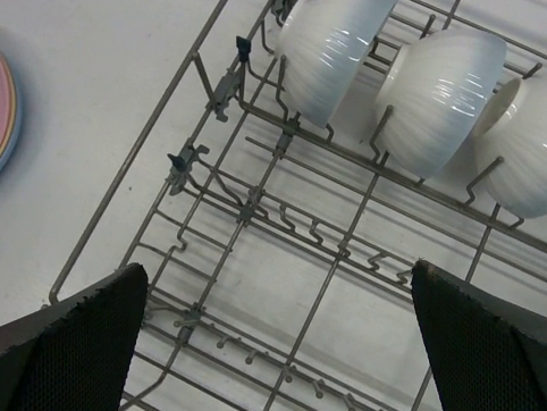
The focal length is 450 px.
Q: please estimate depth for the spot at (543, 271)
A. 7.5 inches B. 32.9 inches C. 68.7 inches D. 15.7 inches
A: D
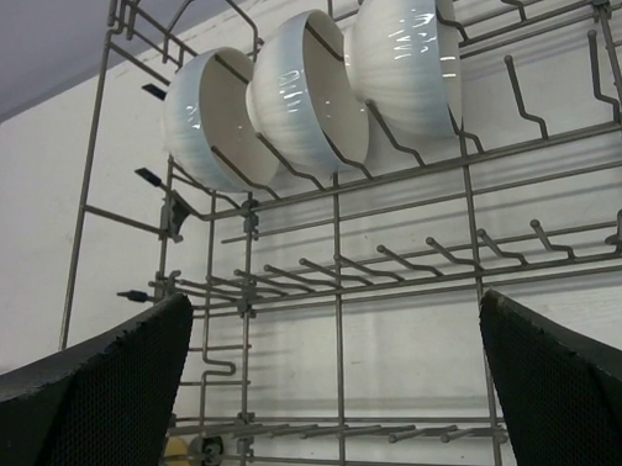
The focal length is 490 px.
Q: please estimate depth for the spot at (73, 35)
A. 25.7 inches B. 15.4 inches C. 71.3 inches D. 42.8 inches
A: A
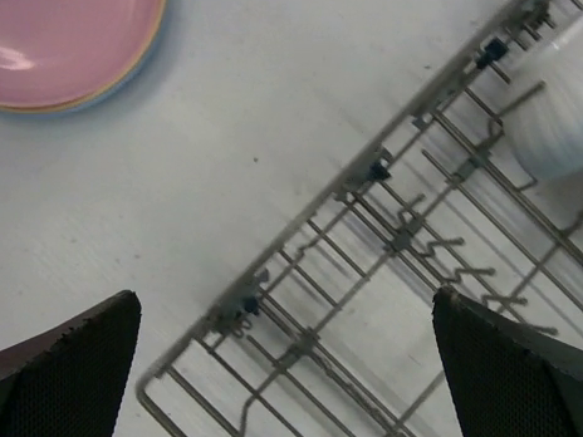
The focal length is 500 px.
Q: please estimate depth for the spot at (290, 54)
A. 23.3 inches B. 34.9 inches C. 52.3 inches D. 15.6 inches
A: D
